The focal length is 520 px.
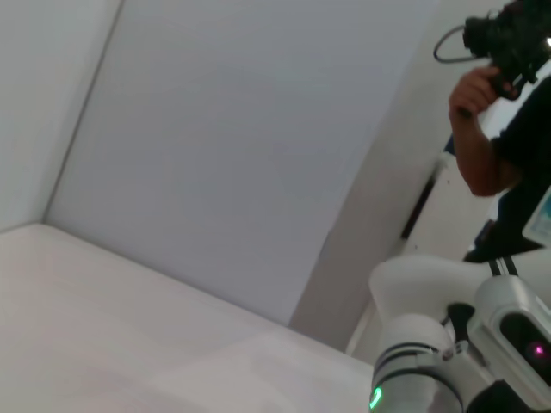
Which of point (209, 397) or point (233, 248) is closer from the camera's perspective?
point (209, 397)

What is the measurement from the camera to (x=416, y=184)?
150.3 cm

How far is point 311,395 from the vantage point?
60.5 cm

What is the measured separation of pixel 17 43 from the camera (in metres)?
0.54

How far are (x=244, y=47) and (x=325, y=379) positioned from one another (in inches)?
17.43

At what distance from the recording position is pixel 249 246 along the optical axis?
0.74 metres

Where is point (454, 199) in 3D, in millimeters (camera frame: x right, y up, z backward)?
(530, 28, -1516)

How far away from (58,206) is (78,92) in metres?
0.17

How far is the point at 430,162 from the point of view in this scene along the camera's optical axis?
1.50 meters

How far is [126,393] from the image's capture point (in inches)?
18.42

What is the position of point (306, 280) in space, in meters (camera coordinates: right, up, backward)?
(0.052, -0.101, -0.743)

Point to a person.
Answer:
(474, 95)

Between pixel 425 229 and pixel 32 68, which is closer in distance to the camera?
pixel 32 68

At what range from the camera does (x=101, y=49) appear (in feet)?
2.35

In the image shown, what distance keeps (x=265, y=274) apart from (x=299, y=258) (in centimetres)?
5.4

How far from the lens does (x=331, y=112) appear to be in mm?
699

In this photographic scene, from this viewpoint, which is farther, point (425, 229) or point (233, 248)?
point (425, 229)

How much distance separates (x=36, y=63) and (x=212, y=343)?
0.38 m
